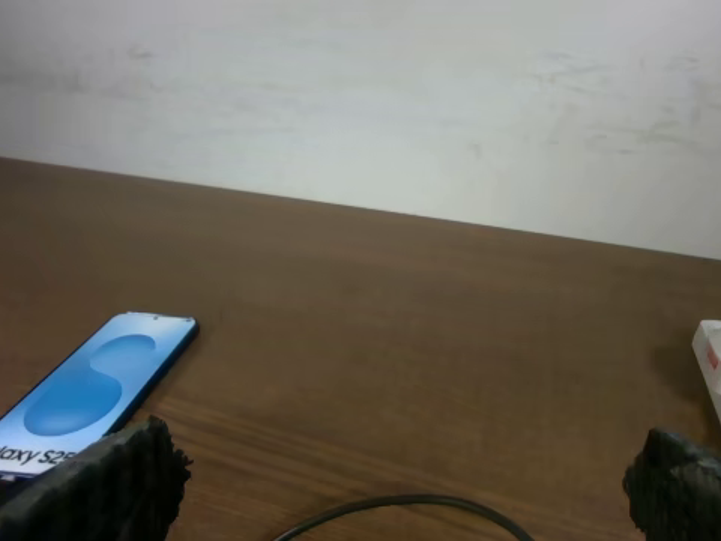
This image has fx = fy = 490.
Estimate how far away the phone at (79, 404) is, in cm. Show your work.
True size ≈ 15.5 cm
Endpoints: (2, 476), (176, 317)
Size in the image = sqrt((176 - 2)^2 + (476 - 317)^2) = 236 px
Distance from the camera = focal length * true size / size in the image = 490 * 15.5 / 236 = 32.2 cm
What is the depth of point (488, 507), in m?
0.28
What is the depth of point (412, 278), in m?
0.50
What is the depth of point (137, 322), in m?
0.40
